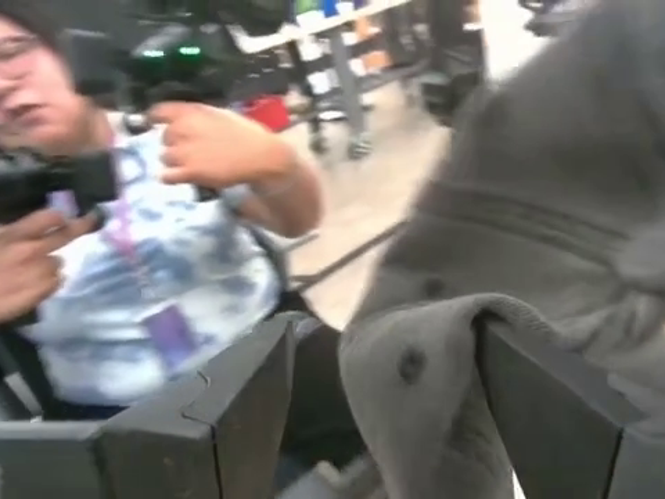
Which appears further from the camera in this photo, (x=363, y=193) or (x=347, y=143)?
(x=347, y=143)

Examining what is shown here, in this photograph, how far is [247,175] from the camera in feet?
1.653

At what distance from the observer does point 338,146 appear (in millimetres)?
3729

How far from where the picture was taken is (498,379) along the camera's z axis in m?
0.091

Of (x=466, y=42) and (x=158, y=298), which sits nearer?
(x=466, y=42)

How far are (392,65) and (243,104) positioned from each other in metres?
1.588

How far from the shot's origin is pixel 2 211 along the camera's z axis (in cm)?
39.5

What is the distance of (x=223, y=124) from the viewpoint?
48.4cm

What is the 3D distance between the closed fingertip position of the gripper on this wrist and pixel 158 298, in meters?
0.627

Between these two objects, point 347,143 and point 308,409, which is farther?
point 347,143

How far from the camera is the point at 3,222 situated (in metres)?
0.402

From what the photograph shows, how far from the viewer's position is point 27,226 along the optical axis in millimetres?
417

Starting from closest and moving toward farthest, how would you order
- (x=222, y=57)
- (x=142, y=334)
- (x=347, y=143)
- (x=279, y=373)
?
(x=279, y=373), (x=222, y=57), (x=142, y=334), (x=347, y=143)

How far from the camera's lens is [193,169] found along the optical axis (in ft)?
1.546

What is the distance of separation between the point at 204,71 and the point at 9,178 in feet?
0.665

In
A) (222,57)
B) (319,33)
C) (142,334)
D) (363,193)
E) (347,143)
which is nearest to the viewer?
(222,57)

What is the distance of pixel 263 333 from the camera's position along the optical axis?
93 millimetres

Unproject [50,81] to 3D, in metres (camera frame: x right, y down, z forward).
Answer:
(-0.373, -0.223, 0.599)

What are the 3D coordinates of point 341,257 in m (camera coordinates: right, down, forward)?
(0.045, 0.038, 2.190)

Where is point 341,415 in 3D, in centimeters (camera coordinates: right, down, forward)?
(1.5, 26.1, 70.7)

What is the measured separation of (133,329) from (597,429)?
690mm

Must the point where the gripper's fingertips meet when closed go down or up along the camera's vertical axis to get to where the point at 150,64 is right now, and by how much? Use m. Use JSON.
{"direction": "up", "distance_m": 0.204}

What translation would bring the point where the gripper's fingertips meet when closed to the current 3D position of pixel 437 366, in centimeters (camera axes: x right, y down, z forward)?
(1.2, 0.9, -0.1)

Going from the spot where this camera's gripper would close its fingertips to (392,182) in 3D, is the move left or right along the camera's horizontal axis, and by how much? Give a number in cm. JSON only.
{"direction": "right", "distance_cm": 36.9}

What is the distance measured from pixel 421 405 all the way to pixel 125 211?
65.2 cm

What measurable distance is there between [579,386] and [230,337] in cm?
69.9

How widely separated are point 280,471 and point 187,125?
57.5 centimetres
